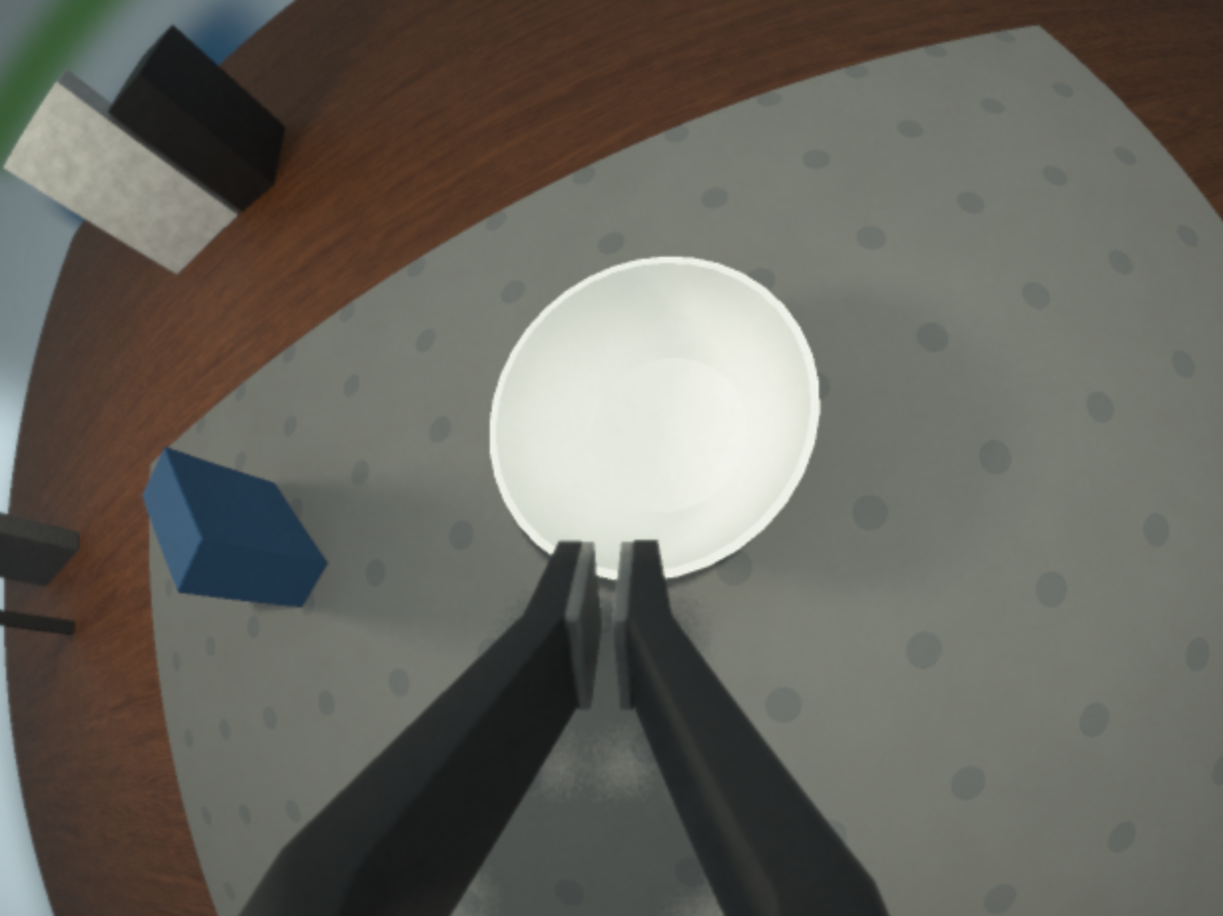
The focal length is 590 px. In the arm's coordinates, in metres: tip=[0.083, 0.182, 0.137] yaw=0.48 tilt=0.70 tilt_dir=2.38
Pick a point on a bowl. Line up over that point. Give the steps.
Bowl: at (656, 413)
Going straight down, the gripper lands at: (724, 604)
Gap right in the image: about -0.025 m
Gap up in the image: about 0.078 m
Image right, in the arm's axes = (cos(yaw), sin(yaw)) = (cos(0.48), sin(0.48)) = (0.887, 0.462)
Image up, in the arm's axes = (-sin(yaw), cos(yaw)) = (-0.462, 0.887)
Move = gap right * image right + gap up * image up = -0.025 * (0.887, 0.462) + 0.078 * (-0.462, 0.887) = (-0.058, 0.058) m
Goal = tip + move = (0.083, 0.182) + (-0.058, 0.058) = (0.025, 0.240) m
Distance to move = sqrt((-0.058)^2 + 0.058^2) = 0.082 m
Lined up to begin with (within 0.02 m)? 0.082 >= 0.02, so no
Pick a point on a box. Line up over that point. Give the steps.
Box: at (230, 534)
Going straight down, the gripper lands at: (724, 604)
Gap right in the image: about -0.216 m
Gap up in the image: about 0.025 m
Image right, in the arm's axes = (cos(yaw), sin(yaw)) = (cos(0.48), sin(0.48)) = (0.887, 0.462)
Image up, in the arm's axes = (-sin(yaw), cos(yaw)) = (-0.462, 0.887)
Move = gap right * image right + gap up * image up = -0.216 * (0.887, 0.462) + 0.025 * (-0.462, 0.887) = (-0.203, -0.078) m
Goal = tip + move = (0.083, 0.182) + (-0.203, -0.078) = (-0.120, 0.104) m
Distance to move = sqrt((-0.203)^2 + (-0.078)^2) = 0.217 m
Lined up to begin with (within 0.02 m)? 0.217 >= 0.02, so no
